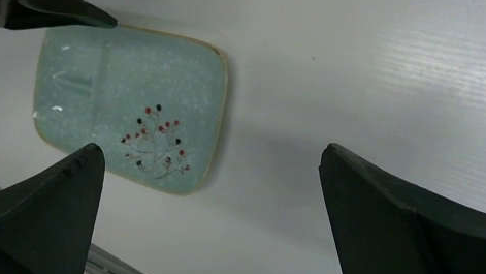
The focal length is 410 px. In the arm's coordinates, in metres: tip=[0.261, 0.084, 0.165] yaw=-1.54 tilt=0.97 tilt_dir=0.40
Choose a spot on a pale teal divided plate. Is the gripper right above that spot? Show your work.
Pale teal divided plate: pixel (136, 92)
Where the gripper would land: (323, 128)
Gap right in the image ≈ -0.159 m
Gap up in the image ≈ 0.030 m
Image right, in the arm's axes = (cos(yaw), sin(yaw)) = (cos(-1.54), sin(-1.54)) = (0.031, -1.000)
Image up, in the arm's axes = (-sin(yaw), cos(yaw)) = (1.000, 0.031)
Move = gap right × image right + gap up × image up = -0.159 × (0.031, -1.000) + 0.030 × (1.000, 0.031) = (0.025, 0.160) m
Target = tip + move = (0.261, 0.084) + (0.025, 0.160) = (0.286, 0.244) m
Distance to move = √(0.025² + 0.160²) = 0.162 m
Lined up (within 0.02 m)? 0.162 ≥ 0.02, so no
